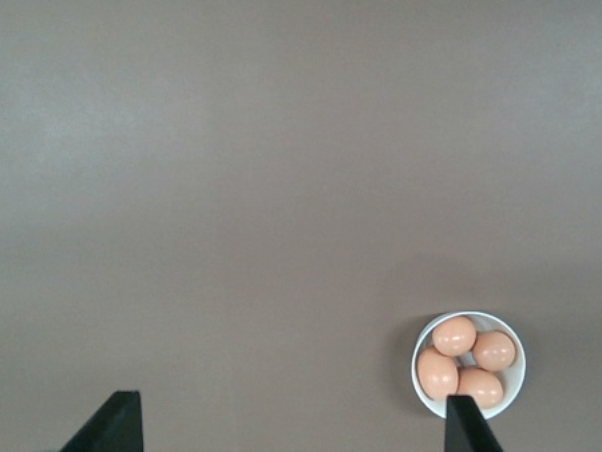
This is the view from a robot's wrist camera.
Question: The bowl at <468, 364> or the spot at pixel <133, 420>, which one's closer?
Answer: the spot at pixel <133, 420>

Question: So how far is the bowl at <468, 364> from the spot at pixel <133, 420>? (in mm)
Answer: 467 mm

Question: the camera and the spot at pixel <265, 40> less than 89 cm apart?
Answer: yes

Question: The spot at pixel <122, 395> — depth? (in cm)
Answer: 14.7 cm

